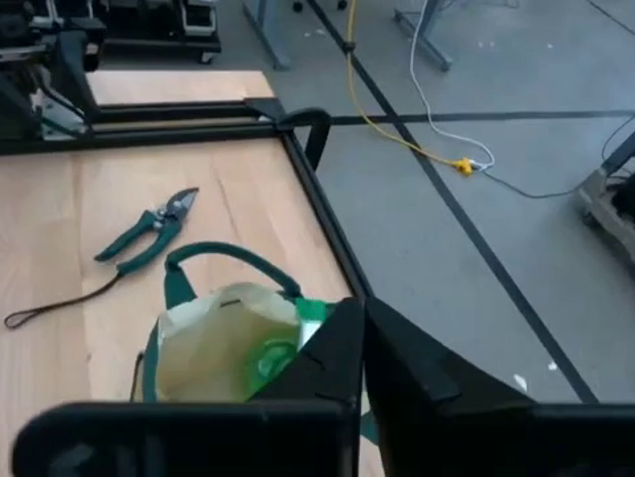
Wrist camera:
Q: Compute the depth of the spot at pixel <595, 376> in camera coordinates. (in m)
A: 1.60
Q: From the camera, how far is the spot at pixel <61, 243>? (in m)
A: 0.49
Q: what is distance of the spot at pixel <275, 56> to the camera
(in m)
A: 2.40
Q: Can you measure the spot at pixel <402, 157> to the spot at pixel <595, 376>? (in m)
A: 1.25
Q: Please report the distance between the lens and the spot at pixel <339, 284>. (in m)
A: 0.55
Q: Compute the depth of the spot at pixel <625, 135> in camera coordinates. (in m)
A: 2.85
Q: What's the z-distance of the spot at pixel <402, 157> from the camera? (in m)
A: 2.14
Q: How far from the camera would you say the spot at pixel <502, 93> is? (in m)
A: 2.81
